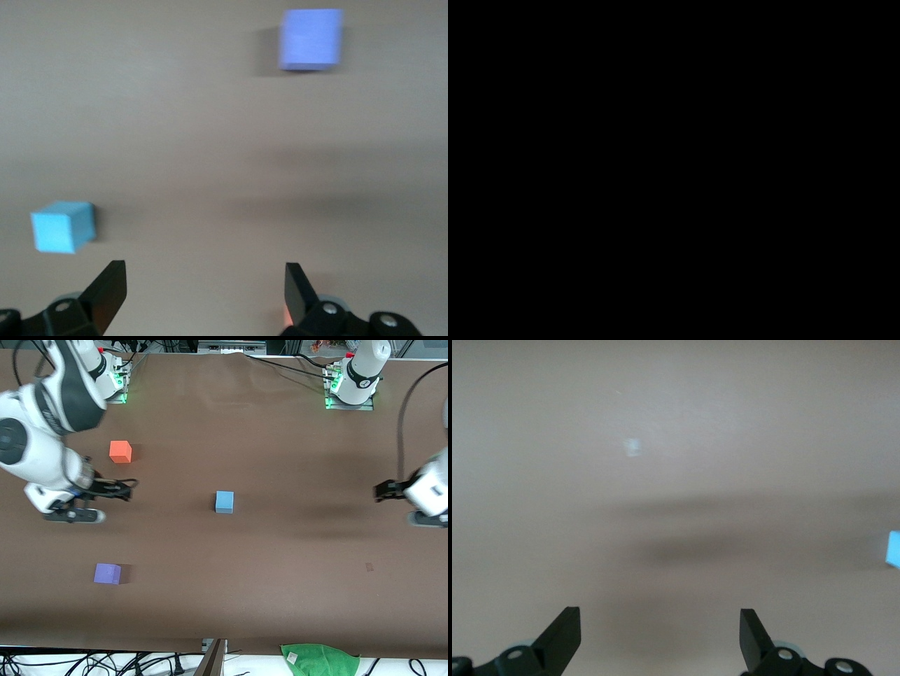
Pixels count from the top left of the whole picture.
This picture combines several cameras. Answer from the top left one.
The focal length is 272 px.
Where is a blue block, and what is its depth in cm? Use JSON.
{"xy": [62, 225], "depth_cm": 40.9}
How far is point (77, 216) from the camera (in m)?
0.426
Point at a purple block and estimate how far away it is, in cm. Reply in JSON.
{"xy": [311, 39], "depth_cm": 32.3}
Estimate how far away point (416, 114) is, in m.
0.386
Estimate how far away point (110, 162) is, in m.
0.441
